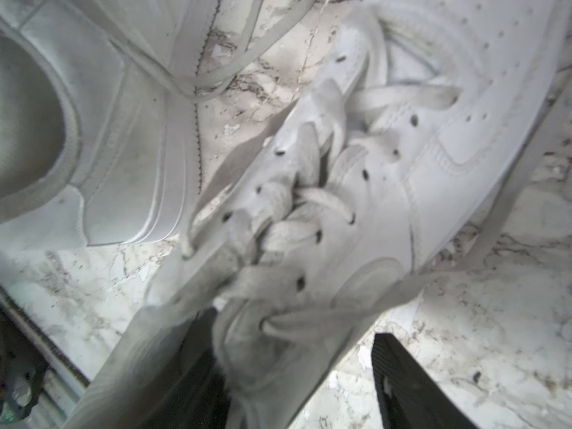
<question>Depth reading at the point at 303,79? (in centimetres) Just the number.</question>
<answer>16.5</answer>
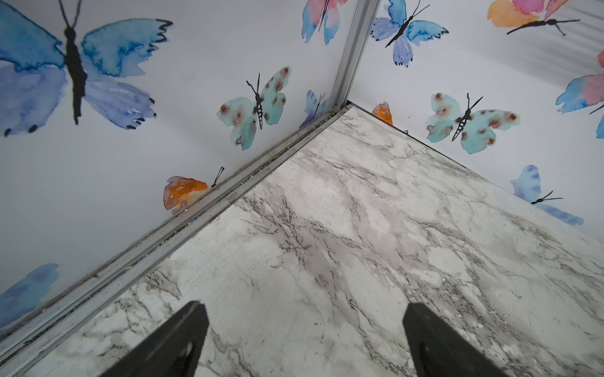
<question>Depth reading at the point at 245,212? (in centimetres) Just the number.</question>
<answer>26.9</answer>
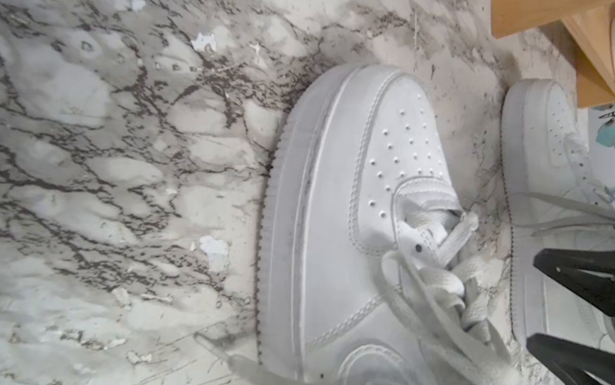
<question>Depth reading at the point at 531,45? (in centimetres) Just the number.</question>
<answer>50.9</answer>
